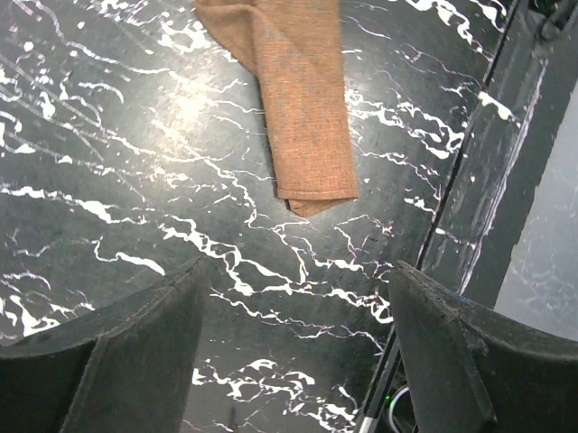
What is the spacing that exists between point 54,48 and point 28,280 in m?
0.214

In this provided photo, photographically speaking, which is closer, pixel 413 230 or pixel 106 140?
pixel 106 140

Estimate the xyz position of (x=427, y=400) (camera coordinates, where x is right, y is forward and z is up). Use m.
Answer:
(0.038, 0.104, -0.050)

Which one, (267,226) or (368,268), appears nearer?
(267,226)

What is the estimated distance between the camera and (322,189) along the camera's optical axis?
0.393 meters

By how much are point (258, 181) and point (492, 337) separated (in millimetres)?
348

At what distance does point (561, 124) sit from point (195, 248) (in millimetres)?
480

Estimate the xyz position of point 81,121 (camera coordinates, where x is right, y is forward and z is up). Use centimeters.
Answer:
(-19.2, 36.8, 8.8)

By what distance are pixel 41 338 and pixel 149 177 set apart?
0.326 m

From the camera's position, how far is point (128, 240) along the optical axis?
0.386 metres

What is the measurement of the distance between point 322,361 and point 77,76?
15.12 inches

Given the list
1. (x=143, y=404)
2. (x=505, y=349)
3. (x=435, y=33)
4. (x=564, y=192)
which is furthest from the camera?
(x=564, y=192)

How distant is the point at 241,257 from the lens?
1.352 ft

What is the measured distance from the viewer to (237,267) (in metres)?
0.412

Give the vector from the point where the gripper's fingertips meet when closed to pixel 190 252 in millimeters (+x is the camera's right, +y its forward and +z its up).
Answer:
(-103, 251, -17)

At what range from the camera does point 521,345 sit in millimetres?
68

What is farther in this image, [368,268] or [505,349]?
[368,268]

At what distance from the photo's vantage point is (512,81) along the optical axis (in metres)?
0.469

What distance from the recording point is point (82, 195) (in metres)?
0.374

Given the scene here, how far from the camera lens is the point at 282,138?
38.4 centimetres

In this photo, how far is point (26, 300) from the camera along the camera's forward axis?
14.59 inches

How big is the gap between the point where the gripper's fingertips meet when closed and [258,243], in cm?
26.8

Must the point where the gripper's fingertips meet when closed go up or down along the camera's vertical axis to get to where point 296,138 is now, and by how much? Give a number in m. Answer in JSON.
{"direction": "up", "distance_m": 0.096}

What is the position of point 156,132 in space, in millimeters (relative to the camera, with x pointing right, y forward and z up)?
(-128, 383, 82)

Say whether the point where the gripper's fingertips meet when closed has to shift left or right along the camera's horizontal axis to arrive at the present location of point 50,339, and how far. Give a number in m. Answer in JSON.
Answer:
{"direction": "left", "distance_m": 0.049}

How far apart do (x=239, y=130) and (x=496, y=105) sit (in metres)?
0.314

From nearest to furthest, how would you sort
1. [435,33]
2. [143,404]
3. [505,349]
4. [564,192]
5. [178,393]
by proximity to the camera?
[505,349] → [143,404] → [178,393] → [435,33] → [564,192]
